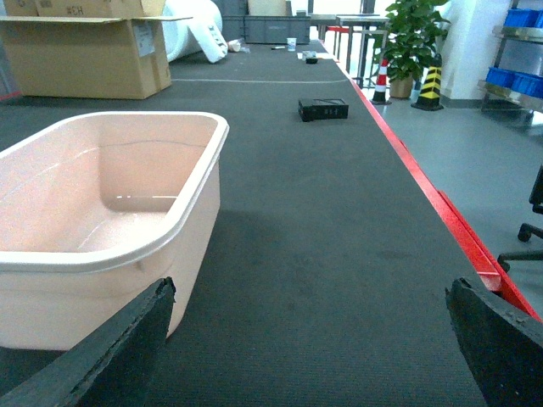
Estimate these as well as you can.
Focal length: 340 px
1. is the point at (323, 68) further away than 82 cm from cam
yep
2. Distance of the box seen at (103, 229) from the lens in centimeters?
Roughly 49 cm.
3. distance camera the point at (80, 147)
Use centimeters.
The point at (80, 147) sits about 47 cm away.
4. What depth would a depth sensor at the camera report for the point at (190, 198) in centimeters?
29 cm.
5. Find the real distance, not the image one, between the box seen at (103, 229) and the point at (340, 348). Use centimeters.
My estimate is 37 cm.
